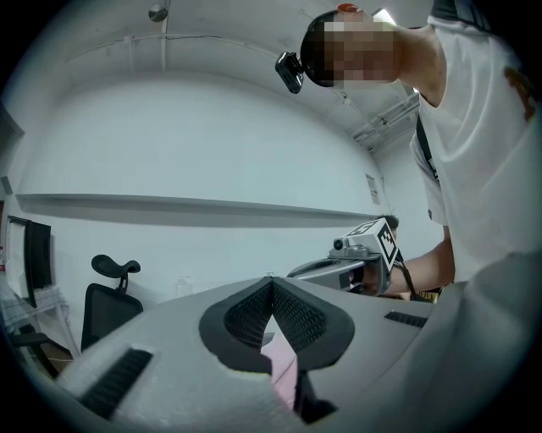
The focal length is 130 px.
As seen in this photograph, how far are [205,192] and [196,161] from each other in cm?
24.2

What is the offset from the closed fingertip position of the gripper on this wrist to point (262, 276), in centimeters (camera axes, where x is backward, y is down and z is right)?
(-84.2, 40.7, -7.4)

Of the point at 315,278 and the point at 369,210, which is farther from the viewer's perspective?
the point at 369,210

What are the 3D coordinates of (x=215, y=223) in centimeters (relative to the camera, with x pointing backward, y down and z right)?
(-88.5, 4.6, -39.6)

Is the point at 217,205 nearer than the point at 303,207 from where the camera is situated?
Yes

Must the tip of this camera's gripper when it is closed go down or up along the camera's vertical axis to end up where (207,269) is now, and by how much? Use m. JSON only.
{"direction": "down", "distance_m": 0.308}

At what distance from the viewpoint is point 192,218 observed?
2.700ft

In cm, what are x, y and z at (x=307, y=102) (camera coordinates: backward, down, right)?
(-146.0, -166.6, 54.0)

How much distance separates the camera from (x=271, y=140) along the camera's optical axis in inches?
42.25

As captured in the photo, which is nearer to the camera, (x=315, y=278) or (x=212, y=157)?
(x=315, y=278)

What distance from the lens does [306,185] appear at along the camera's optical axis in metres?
1.139

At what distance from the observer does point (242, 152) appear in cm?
92.3

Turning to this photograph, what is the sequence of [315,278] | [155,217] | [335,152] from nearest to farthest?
[315,278]
[155,217]
[335,152]

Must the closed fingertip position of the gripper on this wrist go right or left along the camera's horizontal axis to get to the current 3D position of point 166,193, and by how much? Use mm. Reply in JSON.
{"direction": "left", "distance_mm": 634}

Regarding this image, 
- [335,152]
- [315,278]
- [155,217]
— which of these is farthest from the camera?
[335,152]

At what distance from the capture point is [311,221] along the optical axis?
1250 mm

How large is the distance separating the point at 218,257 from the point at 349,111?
261.6 cm

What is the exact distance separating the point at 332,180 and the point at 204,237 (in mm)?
1371

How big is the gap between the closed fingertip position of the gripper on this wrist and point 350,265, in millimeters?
103

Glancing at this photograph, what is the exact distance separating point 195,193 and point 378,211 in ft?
8.078

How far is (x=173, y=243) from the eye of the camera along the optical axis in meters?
0.737

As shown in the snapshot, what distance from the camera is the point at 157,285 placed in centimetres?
63.7

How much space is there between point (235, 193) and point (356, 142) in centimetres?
254.8

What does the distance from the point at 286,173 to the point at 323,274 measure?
3.378 feet

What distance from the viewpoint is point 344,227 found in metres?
1.457

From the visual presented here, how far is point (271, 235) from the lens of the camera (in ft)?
3.444

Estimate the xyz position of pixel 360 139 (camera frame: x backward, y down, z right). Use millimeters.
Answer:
(-1941, -1479, 1709)
